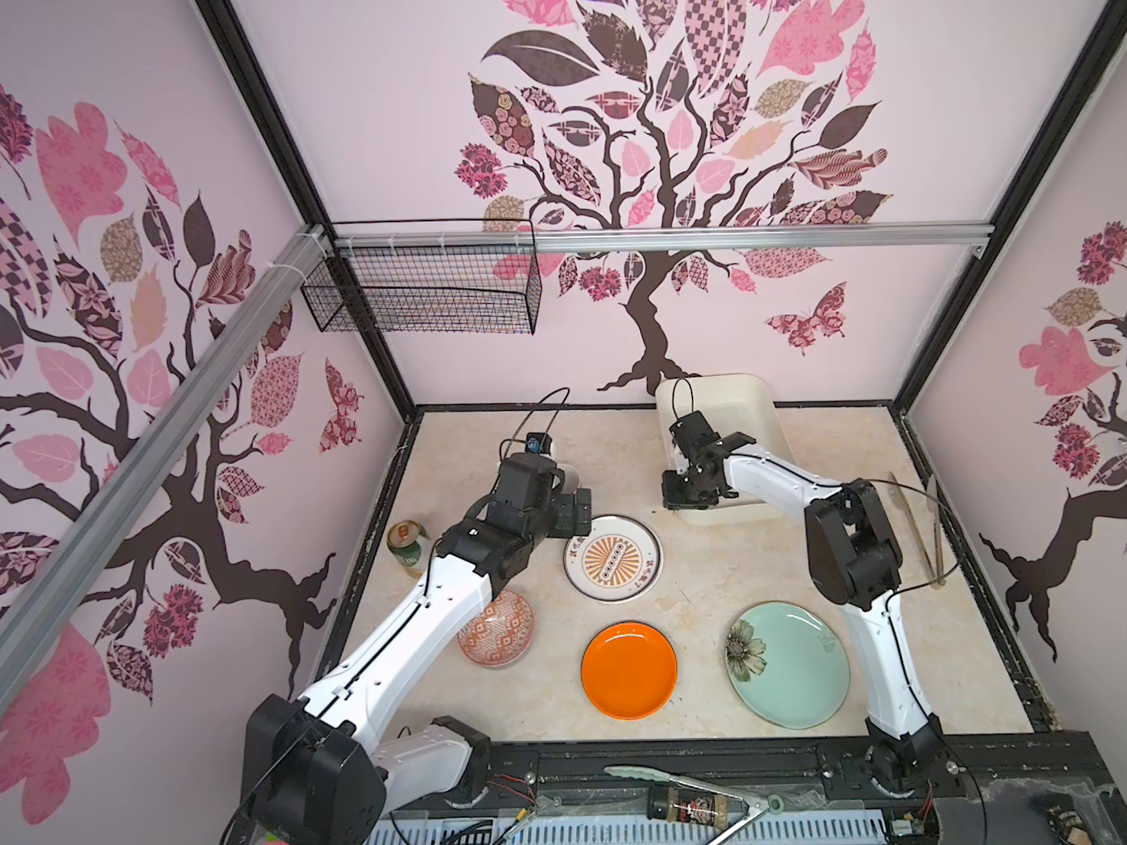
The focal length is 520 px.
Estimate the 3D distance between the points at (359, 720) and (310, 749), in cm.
8.8
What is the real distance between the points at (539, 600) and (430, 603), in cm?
45.9
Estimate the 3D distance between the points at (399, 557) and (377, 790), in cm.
49.9
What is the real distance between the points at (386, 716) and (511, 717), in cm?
41.6
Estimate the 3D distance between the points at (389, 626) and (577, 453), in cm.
70.2
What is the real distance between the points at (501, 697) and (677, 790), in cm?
30.7
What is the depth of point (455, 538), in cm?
55.7
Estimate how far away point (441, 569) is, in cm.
52.6
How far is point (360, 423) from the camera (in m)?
1.059
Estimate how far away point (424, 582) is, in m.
0.511
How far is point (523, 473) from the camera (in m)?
0.589
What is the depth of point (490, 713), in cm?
81.8
